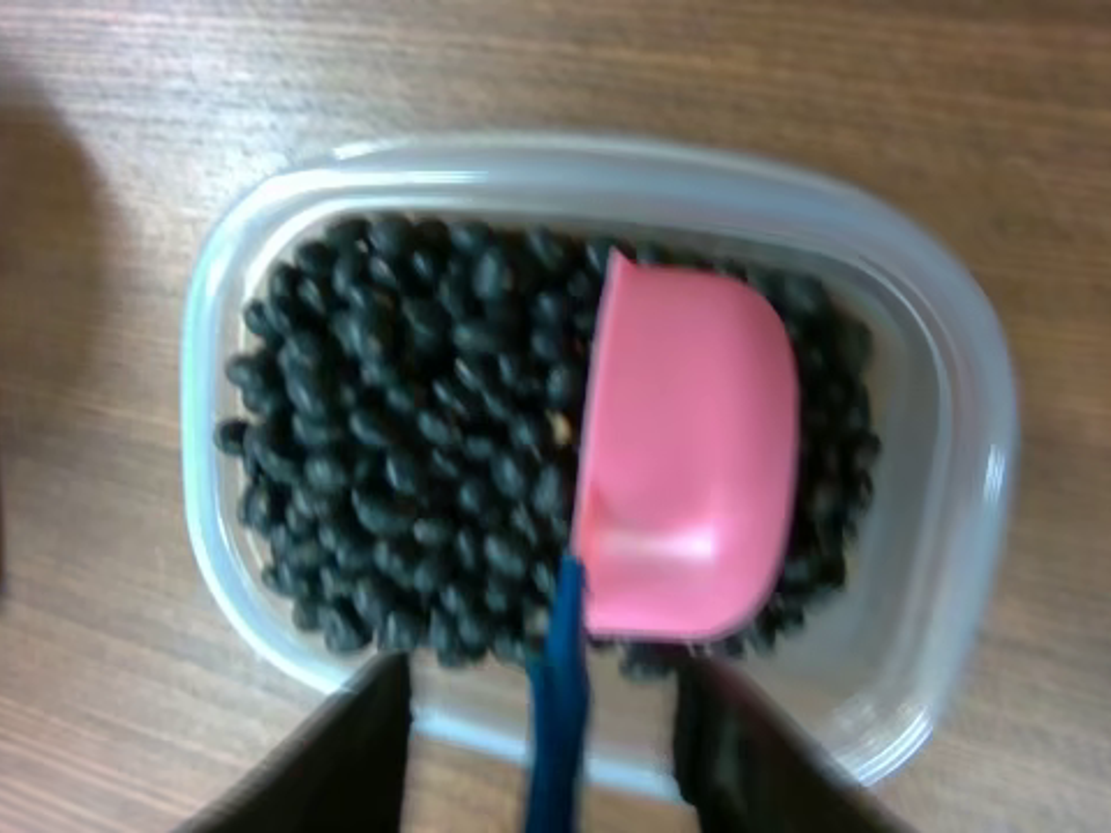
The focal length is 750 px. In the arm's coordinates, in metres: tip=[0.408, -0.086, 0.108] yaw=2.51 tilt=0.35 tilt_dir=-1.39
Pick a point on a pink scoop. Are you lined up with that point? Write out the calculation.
Pink scoop: at (693, 382)
Where the gripper would land: (610, 576)
Error right in the image ≈ 0.012 m
Error up in the image ≈ 0.033 m
Image right, in the arm's axes = (cos(yaw), sin(yaw)) = (cos(2.51), sin(2.51)) = (-0.807, 0.590)
Image up, in the arm's axes = (-sin(yaw), cos(yaw)) = (-0.590, -0.807)
Move = error right × image right + error up × image up = 0.012 × (-0.807, 0.590) + 0.033 × (-0.590, -0.807) = (-0.029, -0.020) m
Target = tip + move = (0.408, -0.086) + (-0.029, -0.020) = (0.379, -0.106) m
Distance to move = √((-0.029)² + (-0.020)²) = 0.035 m
Lined up (within 0.02 m)? 0.035 ≥ 0.02, so no
